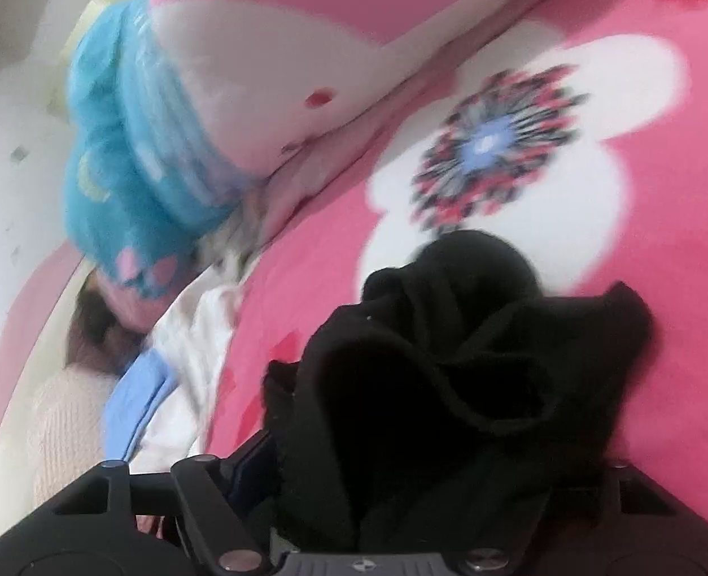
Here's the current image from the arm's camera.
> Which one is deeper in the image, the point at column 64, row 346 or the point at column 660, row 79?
point at column 64, row 346
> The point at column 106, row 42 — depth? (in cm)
45.2
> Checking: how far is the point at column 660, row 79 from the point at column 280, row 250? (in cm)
40.1
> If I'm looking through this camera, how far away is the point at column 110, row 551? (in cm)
5.0
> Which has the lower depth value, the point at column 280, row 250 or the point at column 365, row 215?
point at column 365, row 215
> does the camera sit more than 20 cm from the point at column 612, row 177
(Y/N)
N
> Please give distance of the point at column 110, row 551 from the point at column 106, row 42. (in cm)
64.8
